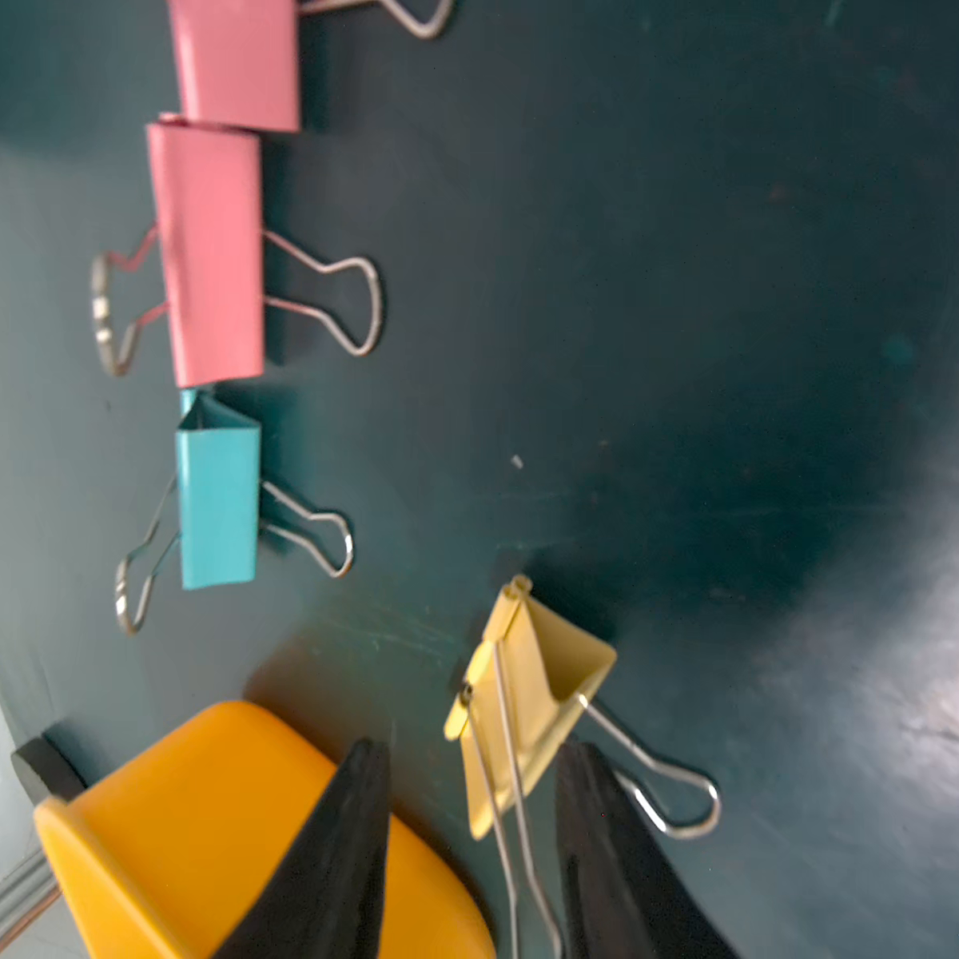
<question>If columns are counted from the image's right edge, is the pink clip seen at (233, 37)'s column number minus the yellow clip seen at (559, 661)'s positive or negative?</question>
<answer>Positive.</answer>
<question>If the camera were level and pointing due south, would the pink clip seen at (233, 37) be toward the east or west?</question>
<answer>East.</answer>
